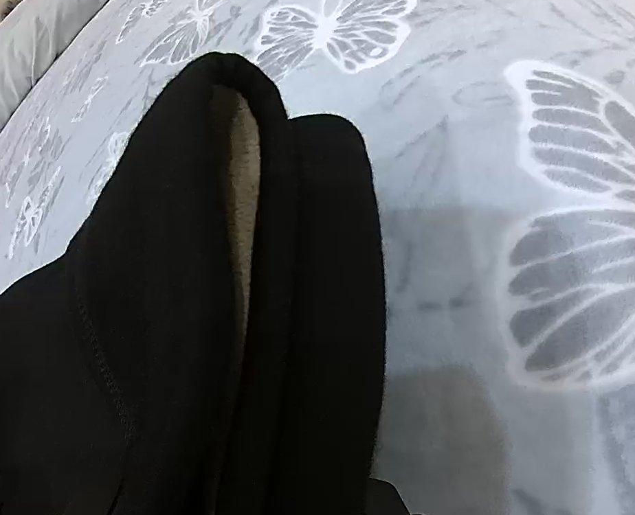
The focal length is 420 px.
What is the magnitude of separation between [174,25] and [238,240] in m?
0.357

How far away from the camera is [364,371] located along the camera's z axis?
0.089 metres

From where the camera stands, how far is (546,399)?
9.1 centimetres

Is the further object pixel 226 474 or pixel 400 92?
pixel 400 92

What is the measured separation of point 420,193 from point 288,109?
87 mm

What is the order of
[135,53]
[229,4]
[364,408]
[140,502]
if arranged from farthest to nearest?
[135,53]
[229,4]
[364,408]
[140,502]

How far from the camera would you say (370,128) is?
6.29 inches

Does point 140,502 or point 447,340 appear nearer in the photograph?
point 140,502

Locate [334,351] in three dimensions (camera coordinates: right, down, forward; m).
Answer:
(0.004, 0.020, 0.089)

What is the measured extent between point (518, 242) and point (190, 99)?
94 mm

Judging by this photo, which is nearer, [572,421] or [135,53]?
[572,421]

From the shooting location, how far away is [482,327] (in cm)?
10.8

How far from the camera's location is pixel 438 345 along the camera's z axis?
113mm

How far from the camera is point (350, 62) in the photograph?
0.601 ft

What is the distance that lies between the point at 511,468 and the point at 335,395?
0.050m

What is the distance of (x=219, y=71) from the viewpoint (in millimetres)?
100

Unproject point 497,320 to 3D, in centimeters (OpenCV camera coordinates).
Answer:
(4.9, 1.5, 10.7)

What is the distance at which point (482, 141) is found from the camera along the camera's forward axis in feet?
0.431

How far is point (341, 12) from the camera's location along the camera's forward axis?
205 millimetres

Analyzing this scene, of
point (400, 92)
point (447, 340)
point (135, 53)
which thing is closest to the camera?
point (447, 340)

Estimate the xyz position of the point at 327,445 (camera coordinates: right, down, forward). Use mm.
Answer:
(3, 38, 82)

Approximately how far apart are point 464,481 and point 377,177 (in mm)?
101

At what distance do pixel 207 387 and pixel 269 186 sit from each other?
1.81 inches
